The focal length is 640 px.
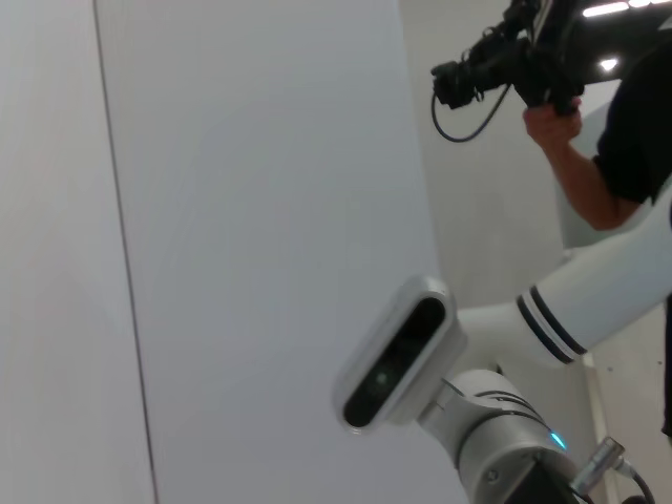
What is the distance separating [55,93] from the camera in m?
0.696

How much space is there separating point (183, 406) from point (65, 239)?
258 mm

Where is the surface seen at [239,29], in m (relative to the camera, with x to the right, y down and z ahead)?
(-0.112, -0.284, 0.813)

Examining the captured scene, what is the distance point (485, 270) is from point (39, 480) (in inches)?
52.79

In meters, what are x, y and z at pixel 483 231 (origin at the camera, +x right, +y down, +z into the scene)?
(0.418, -0.063, 1.732)

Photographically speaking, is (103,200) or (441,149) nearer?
(103,200)

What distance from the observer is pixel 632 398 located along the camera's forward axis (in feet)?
5.779

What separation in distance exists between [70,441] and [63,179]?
271mm

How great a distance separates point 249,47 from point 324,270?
0.977 feet

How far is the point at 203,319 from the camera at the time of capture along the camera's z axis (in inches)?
31.69

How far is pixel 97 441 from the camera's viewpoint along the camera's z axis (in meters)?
0.678

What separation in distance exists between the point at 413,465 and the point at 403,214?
308 mm

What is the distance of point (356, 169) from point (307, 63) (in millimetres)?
148

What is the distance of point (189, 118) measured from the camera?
0.813 metres

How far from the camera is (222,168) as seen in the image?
0.812 meters

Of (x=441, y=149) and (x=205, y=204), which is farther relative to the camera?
(x=441, y=149)

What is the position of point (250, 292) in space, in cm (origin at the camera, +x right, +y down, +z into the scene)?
(-9.9, 4.8, 80.5)

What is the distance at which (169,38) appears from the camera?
814 mm

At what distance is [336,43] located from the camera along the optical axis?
31.87 inches

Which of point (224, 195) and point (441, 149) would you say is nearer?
point (224, 195)

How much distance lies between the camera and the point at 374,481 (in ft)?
2.578
